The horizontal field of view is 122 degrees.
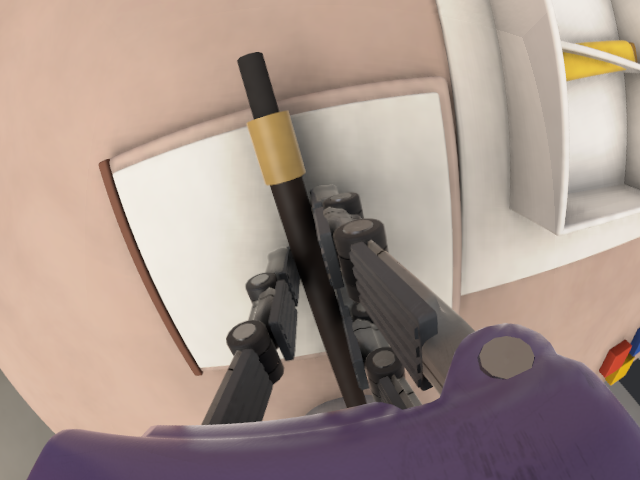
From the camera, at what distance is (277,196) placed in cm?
13.5

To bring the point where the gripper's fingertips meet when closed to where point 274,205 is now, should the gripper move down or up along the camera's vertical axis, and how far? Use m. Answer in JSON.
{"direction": "up", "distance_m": 0.036}

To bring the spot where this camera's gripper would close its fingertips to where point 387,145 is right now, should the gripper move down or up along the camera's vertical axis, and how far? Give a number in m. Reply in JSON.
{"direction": "up", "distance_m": 0.068}

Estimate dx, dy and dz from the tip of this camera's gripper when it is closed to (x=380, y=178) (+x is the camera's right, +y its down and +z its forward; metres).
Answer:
(0.037, -0.051, 0.016)

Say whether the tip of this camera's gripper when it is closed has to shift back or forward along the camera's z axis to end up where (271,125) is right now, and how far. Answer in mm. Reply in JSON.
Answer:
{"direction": "back", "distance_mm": 27}

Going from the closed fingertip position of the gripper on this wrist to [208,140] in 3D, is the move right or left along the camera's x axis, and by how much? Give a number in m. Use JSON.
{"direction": "left", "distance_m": 0.057}

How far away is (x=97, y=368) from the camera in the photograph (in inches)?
9.39

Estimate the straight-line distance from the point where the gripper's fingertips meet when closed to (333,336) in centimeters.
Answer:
4.4

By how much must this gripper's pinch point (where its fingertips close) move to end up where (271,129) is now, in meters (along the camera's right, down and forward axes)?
(-0.017, -0.064, -0.026)

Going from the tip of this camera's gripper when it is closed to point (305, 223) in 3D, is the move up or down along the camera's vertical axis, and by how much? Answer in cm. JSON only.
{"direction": "up", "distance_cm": 2.5}

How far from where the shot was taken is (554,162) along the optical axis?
0.13 m

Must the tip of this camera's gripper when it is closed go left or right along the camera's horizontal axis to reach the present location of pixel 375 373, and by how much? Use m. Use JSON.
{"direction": "right", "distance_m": 0.024}

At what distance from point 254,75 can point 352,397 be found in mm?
202

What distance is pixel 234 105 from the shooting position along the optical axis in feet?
0.52

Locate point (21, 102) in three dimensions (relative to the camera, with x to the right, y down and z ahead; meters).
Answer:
(-0.241, -0.111, 0.136)

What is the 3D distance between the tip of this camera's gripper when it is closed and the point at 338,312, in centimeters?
3.3

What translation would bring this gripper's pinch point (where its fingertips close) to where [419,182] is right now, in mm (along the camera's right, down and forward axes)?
(61, -50, 17)

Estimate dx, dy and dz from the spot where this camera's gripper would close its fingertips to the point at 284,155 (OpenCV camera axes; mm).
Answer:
(-11, -53, -21)
